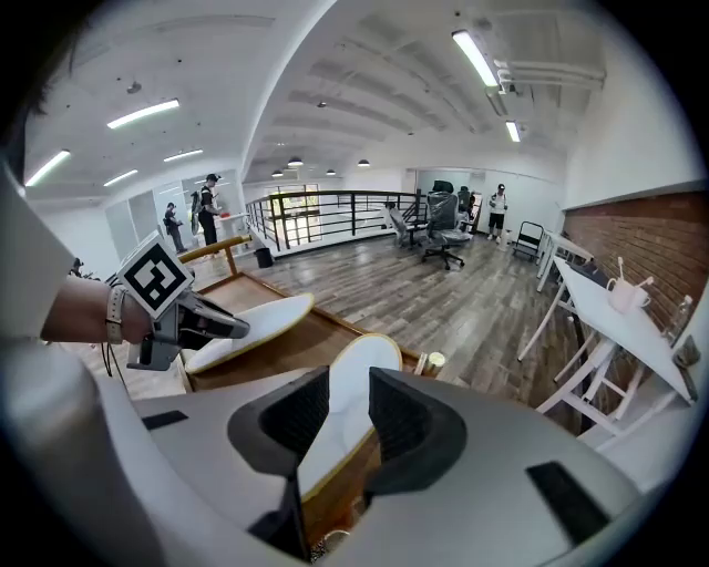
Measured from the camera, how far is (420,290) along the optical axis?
169.3 centimetres

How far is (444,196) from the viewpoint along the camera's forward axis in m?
2.12

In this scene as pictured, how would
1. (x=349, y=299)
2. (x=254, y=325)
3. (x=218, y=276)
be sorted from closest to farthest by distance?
(x=254, y=325) < (x=349, y=299) < (x=218, y=276)

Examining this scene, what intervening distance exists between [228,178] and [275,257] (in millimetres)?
4614

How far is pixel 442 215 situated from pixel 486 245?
2437 mm

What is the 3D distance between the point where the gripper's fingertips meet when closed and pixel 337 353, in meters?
0.18

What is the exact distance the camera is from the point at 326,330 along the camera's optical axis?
330 mm

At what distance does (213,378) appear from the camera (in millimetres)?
217

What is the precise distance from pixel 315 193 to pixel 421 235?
195.6cm

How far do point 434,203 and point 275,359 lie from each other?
271.8 centimetres

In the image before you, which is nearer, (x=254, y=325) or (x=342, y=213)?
(x=254, y=325)

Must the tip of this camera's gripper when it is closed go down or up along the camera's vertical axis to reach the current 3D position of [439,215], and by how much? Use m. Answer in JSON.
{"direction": "up", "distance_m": 1.133}

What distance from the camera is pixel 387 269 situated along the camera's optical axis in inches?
84.98

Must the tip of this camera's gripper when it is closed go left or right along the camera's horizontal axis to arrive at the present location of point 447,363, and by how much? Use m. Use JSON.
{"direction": "right", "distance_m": 0.622}

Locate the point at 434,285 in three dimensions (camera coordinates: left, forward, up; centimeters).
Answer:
(-96.0, 179.8, 2.5)

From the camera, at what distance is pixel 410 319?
1.32 m

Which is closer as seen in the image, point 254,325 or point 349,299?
point 254,325

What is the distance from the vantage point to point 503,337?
104.8cm

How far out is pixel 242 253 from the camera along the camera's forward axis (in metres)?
2.72

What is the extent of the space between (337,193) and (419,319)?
2.52m

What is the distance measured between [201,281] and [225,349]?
8.895ft

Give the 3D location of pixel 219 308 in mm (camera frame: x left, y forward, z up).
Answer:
(218, 233, -35)

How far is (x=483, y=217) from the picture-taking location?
437.5 cm

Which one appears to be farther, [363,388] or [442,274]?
[442,274]

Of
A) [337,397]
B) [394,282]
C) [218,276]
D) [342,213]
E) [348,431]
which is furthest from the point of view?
[342,213]

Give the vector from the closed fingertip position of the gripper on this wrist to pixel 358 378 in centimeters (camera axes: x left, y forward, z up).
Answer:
(-1.7, 11.8, -7.9)

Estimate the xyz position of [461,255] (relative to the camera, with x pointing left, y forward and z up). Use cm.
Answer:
(-203.1, 272.2, 59.3)
